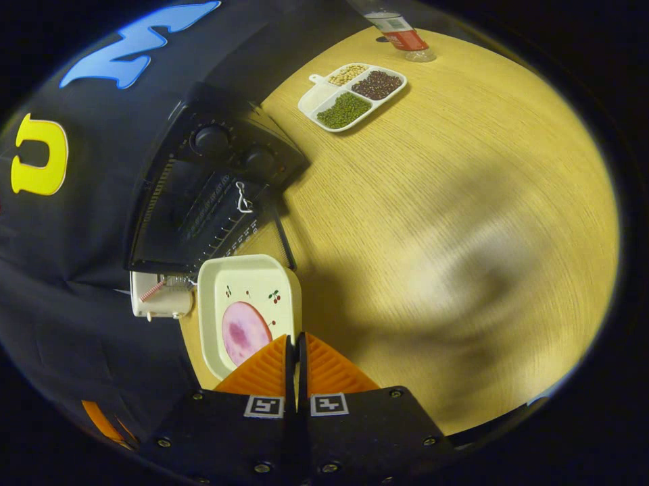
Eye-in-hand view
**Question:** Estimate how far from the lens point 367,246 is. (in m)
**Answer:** About 0.224 metres.

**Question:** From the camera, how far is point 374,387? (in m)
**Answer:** 0.078 metres, roughly.

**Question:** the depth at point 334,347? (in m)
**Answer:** Maybe 0.227 metres.

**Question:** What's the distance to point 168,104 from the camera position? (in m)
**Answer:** Looks like 0.280 metres.

